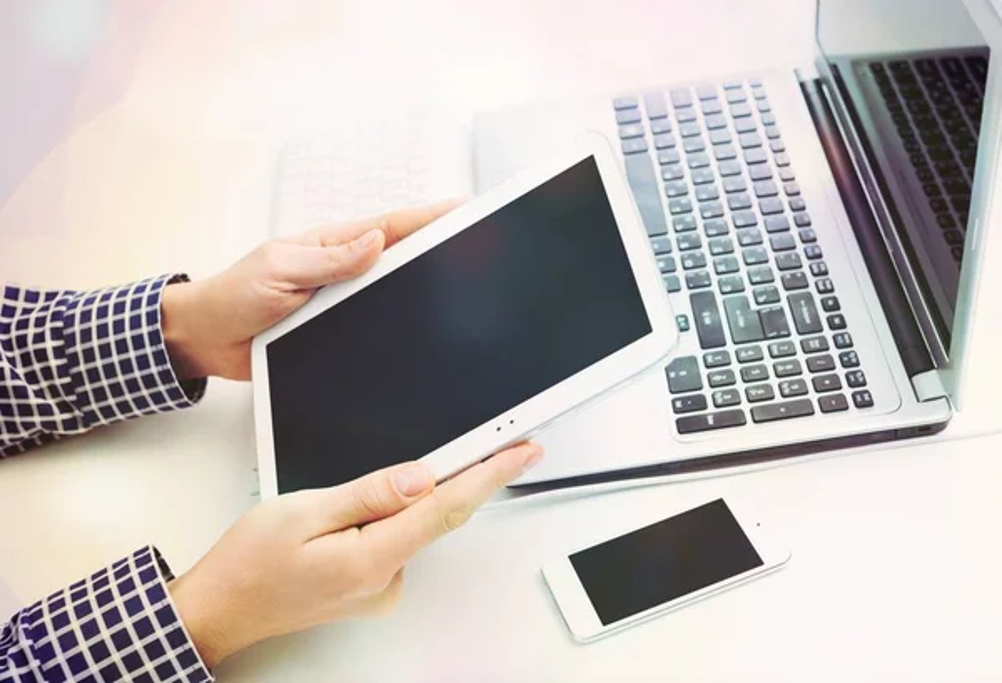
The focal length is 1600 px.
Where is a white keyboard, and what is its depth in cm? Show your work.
Position in the image: (369, 171)
Edges: (276, 194), (468, 147)
Size in the image = √((468 − 276)² + (194 − 147)²) = 198 px
Physical size ≈ 13.8 cm
Distance = focal length × physical size ÷ size in the image = 1600 × 13.8 ÷ 198 = 111.5 cm
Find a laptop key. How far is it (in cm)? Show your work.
Position in the image: (647, 192)
Edges: (635, 154), (658, 234)
Size in the image = √((658 − 635)² + (234 − 154)²) = 83 px
Physical size ≈ 5.5 cm
Distance = focal length × physical size ÷ size in the image = 1600 × 5.5 ÷ 83 = 106.0 cm
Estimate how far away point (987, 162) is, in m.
0.83
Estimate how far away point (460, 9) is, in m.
1.26
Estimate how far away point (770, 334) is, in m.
0.95
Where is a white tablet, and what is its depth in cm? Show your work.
Position in the image: (465, 333)
Edges: (258, 450), (645, 232)
Size in the image = √((645 − 258)² + (450 − 232)²) = 444 px
Physical size ≈ 25.0 cm
Distance = focal length × physical size ÷ size in the image = 1600 × 25.0 ÷ 444 = 90.1 cm
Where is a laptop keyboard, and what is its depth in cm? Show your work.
Position in the image: (737, 261)
Edges: (680, 91), (790, 418)
Size in the image = √((790 − 680)² + (418 − 91)²) = 345 px
Physical size ≈ 21.5 cm
Distance = focal length × physical size ÷ size in the image = 1600 × 21.5 ÷ 345 = 99.7 cm
